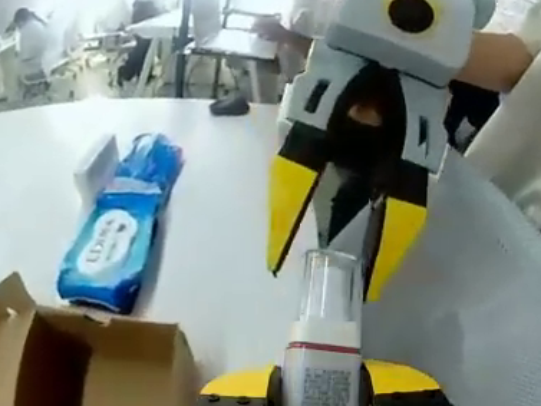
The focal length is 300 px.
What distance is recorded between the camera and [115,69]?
9.703 ft

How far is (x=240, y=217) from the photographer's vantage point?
455 mm

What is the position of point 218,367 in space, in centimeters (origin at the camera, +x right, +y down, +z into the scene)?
(-6.0, 17.0, 28.2)

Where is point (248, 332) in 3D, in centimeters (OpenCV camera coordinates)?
(-2.8, 14.3, 31.8)

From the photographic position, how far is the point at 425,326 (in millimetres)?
274

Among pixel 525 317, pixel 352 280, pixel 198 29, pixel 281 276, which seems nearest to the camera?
pixel 352 280

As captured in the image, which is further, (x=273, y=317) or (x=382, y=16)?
(x=273, y=317)

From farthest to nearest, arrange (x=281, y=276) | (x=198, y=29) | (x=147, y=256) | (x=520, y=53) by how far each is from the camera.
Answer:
1. (x=198, y=29)
2. (x=281, y=276)
3. (x=147, y=256)
4. (x=520, y=53)

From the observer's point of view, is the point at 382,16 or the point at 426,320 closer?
the point at 382,16

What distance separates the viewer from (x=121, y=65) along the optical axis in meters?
2.819

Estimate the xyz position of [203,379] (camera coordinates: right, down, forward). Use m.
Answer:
(-0.077, 0.178, 0.270)

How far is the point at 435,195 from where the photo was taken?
29.3cm

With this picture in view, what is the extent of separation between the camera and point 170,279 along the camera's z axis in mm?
360

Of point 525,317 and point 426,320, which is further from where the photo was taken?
point 426,320

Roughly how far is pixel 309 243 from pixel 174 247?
19.1cm

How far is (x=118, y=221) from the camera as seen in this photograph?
377 millimetres

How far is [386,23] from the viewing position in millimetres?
123

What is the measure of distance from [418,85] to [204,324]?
0.310m

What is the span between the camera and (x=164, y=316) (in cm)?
32.0

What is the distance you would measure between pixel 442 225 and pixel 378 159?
18.2cm

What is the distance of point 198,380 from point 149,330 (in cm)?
8.8

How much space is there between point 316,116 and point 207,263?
0.974 feet

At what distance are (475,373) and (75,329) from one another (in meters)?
0.381
